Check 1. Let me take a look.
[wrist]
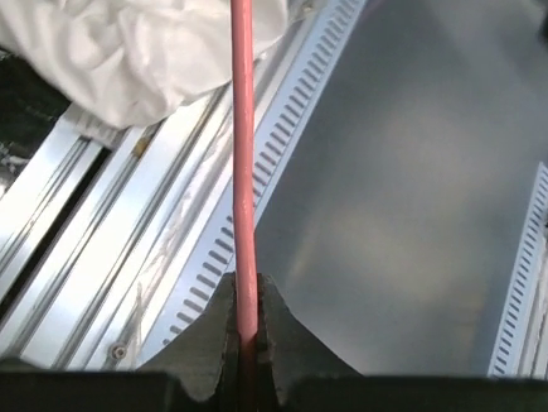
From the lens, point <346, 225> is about 467 millimetres away.
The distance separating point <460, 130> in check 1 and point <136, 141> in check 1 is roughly 387 millimetres.
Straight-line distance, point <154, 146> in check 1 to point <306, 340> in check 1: 310 millimetres.
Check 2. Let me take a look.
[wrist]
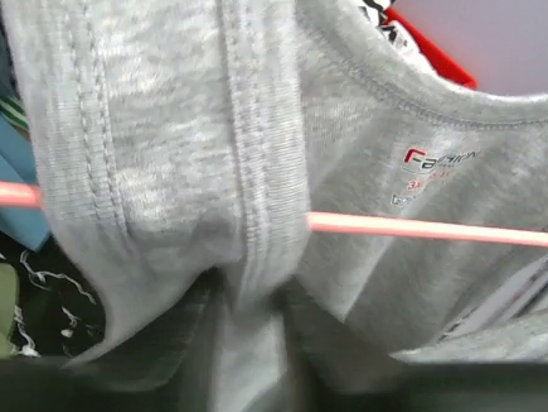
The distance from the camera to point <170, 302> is 131 millimetres.
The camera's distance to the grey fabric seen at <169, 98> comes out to 97 millimetres.
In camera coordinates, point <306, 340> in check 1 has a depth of 90 millimetres.
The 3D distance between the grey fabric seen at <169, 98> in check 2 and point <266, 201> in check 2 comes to 29 millimetres.
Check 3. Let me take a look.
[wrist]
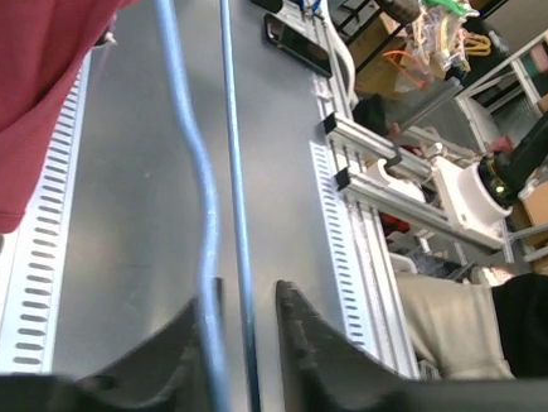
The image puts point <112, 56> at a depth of 565 millimetres.
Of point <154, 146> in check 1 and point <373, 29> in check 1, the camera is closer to point <154, 146> in check 1.
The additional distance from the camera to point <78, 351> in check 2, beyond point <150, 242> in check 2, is 281 millimetres.
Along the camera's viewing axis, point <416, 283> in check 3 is 991 millimetres out.
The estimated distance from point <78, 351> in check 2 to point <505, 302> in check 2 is 490 millimetres.
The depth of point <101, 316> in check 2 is 414 millimetres.
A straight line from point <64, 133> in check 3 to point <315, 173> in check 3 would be 357 millimetres long.
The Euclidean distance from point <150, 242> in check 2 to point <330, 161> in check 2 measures 73 millimetres.
